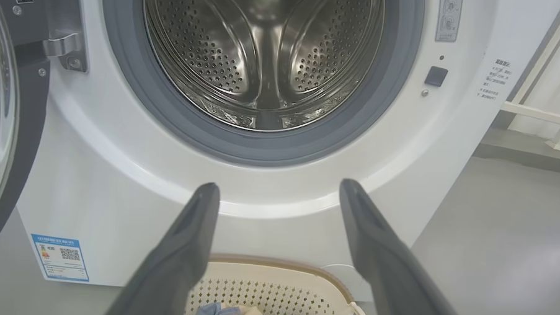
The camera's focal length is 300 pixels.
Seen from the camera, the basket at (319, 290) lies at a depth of 19.7 in.
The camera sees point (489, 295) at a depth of 27.9 in.
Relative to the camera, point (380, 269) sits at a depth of 2.9 in.
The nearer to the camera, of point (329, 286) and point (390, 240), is point (390, 240).
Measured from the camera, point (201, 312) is 19.7 in away.
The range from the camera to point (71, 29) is 12.1 in.
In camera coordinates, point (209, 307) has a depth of 20.1 in.
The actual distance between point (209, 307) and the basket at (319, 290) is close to 7.3 in.
